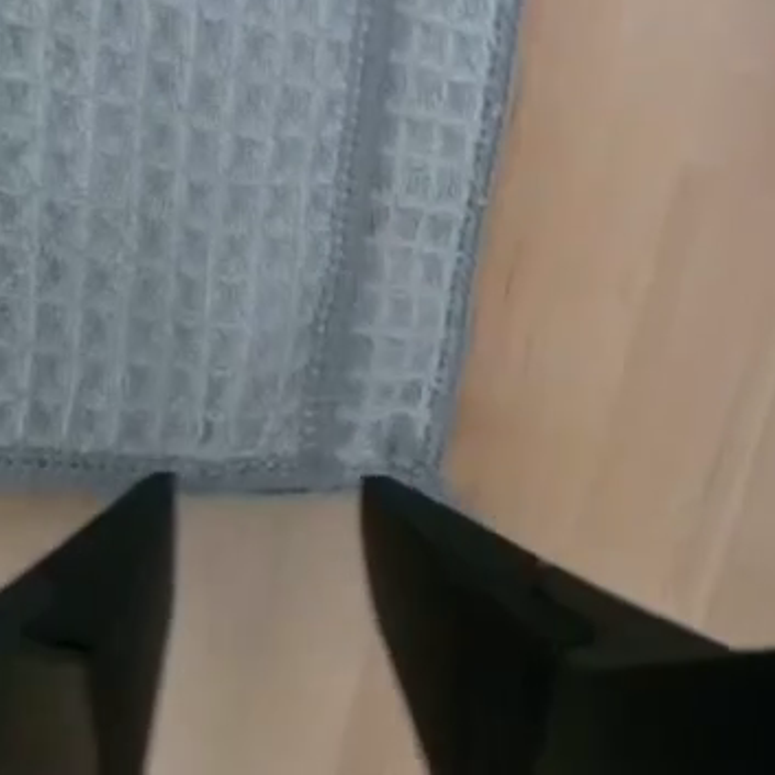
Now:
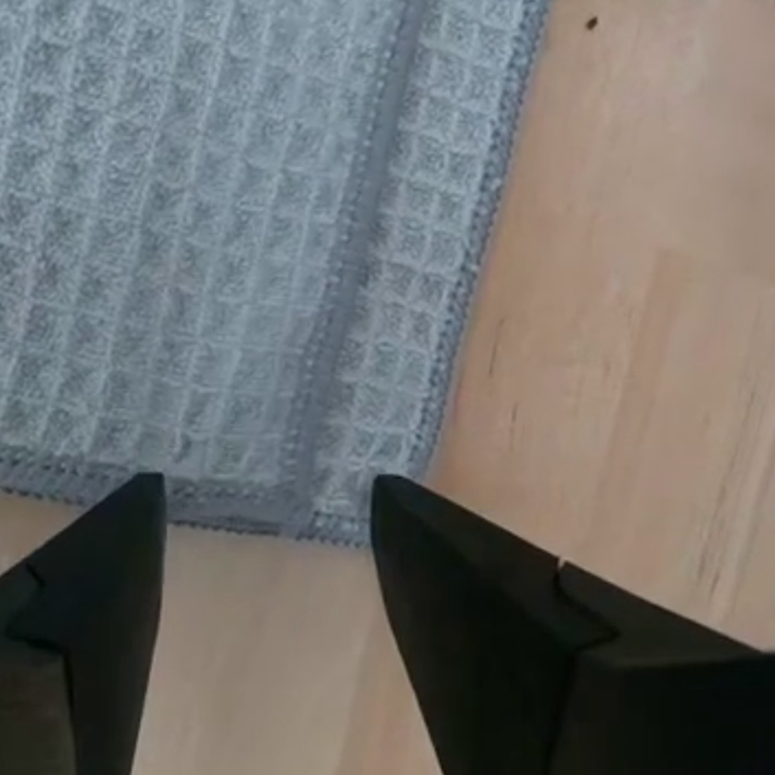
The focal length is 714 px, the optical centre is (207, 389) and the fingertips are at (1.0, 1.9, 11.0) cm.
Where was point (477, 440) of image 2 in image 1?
[495, 374]
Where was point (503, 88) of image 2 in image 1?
[498, 5]
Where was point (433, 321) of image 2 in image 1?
[444, 261]
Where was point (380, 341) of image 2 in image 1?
[393, 289]
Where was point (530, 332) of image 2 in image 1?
[544, 259]
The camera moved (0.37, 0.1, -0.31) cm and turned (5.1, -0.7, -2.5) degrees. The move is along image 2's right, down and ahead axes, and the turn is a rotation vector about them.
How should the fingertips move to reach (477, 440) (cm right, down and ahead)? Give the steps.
In image 1: (495, 374)
Lens distortion: small
Corrected for the turn = (495, 374) rotated by (-5.1, 0.7, 2.5) degrees = (505, 451)
Disparity in x = 505 - 477 = 28 px
Pixels from centre = 505 - 207 = 298 px
Depth = (focal length × move right - pixels from centre × move ahead) / disparity = (714 × 0.37 - 298 × (-0.31)) / 28 = (264.18 - (-92.38)) / 28 = 356.56 / 28 = 12.7 cm
Right of the camera = (x - centre x) × depth / focal length = (477 - 207) × 12.7 / 714 = 4.8 cm
Down from the camera = (y - centre y) × depth / focal length = (440 - 389) × 12.7 / 714 = 0.9 cm
From the fingertips = (right, down, depth) - fingertips = (4.8, 0.9, 12.7) - (1.0, 1.9, 11.0) = (3.8, -1.0, 1.7) cm
Would closing now pinch that exact spot? no
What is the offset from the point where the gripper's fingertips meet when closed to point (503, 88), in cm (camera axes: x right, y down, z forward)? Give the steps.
In image 1: (498, 5)
Lens distortion: small
Corrected for the turn = (498, 5) rotated by (-5.1, 0.7, 2.5) degrees = (510, 94)
Disparity in x = 510 - 503 = 7 px, too small to triangulate
Depth by eye ≈ 12.4 cm
Right of the camera = (x - centre x) × depth / focal length = (503 - 207) × 12.4 / 714 = 5.1 cm
Down from the camera = (y - centre y) × depth / focal length = (88 - 389) × 12.4 / 714 = -5.2 cm
From the fingertips = (right, down, depth) - fingertips = (5.1, -5.2, 12.4) - (1.0, 1.9, 11.0) = (4.1, -7.1, 1.4) cm
Would closing now pinch that exact spot? no
